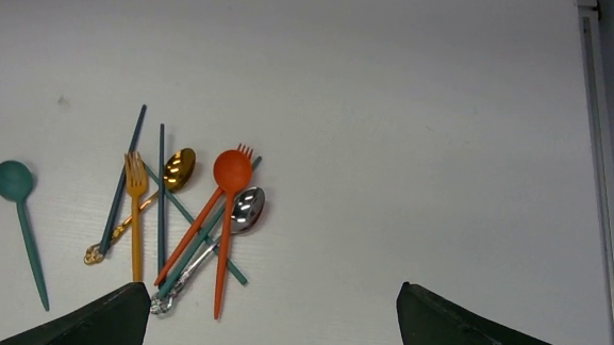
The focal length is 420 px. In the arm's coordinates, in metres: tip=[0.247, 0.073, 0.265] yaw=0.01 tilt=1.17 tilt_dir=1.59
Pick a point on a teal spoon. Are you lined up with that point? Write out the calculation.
Teal spoon: pixel (14, 183)
Going straight down, the gripper lands at: (282, 343)
Error right in the picture ~ -0.296 m
Error up in the picture ~ 0.170 m
Picture right, in the arm's axes = (cos(yaw), sin(yaw)) = (cos(0.01), sin(0.01)) = (1.000, 0.010)
Picture up, in the arm's axes = (-sin(yaw), cos(yaw)) = (-0.010, 1.000)
Move = error right * picture right + error up * picture up = -0.296 * (1.000, 0.010) + 0.170 * (-0.010, 1.000) = (-0.298, 0.167) m
Goal = tip + move = (0.247, 0.073) + (-0.298, 0.167) = (-0.051, 0.240) m
Length of the move = sqrt((-0.298)**2 + 0.167**2) = 0.342 m
Lined up (within 0.02 m)? 0.342 >= 0.02, so no
